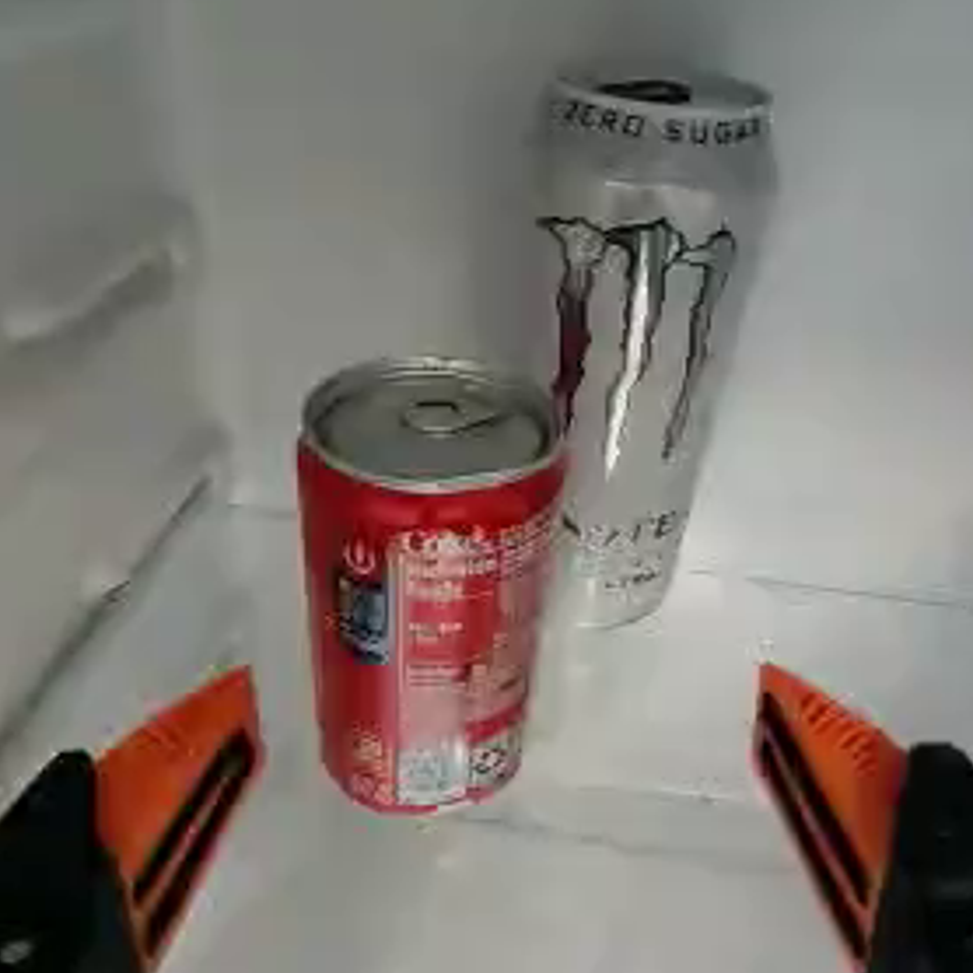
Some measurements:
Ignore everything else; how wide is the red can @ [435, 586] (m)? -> About 0.051 meters across.
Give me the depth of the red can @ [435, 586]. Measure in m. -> I'd say 0.164 meters.
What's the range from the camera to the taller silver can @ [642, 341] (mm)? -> Estimated at 204 millimeters.
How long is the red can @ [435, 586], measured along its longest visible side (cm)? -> My estimate is 11.0 centimeters.
